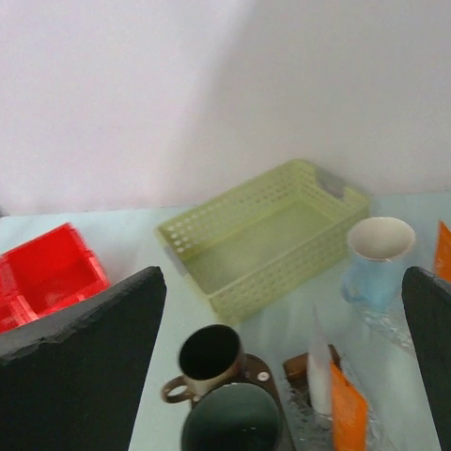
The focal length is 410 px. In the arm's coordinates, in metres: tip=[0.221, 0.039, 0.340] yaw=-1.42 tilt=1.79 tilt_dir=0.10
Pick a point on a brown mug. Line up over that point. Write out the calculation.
Brown mug: pixel (211, 357)
Where the gripper would land: below the image
Gap right in the image ≈ -0.135 m
Gap up in the image ≈ 0.154 m
Image right, in the arm's axes = (cos(yaw), sin(yaw)) = (cos(-1.42), sin(-1.42)) = (0.150, -0.989)
Image up, in the arm's axes = (-sin(yaw), cos(yaw)) = (0.989, 0.150)
Move = gap right * image right + gap up * image up = -0.135 * (0.150, -0.989) + 0.154 * (0.989, 0.150) = (0.132, 0.157) m
Goal = tip + move = (0.221, 0.039) + (0.132, 0.157) = (0.353, 0.196) m
Distance to move = sqrt(0.132^2 + 0.157^2) = 0.205 m
Already lined up (within 0.02 m)? 0.205 >= 0.02, so no
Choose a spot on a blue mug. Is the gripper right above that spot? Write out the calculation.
Blue mug: pixel (381, 239)
Where the gripper would land: below the image
Gap right in the image ≈ 0.077 m
Gap up in the image ≈ 0.299 m
Image right, in the arm's axes = (cos(yaw), sin(yaw)) = (cos(-1.42), sin(-1.42)) = (0.150, -0.989)
Image up, in the arm's axes = (-sin(yaw), cos(yaw)) = (0.989, 0.150)
Move = gap right * image right + gap up * image up = 0.077 * (0.150, -0.989) + 0.299 * (0.989, 0.150) = (0.307, -0.031) m
Goal = tip + move = (0.221, 0.039) + (0.307, -0.031) = (0.528, 0.008) m
Distance to move = sqrt(0.307^2 + (-0.031)^2) = 0.309 m
Lined up (within 0.02 m)? 0.309 >= 0.02, so no
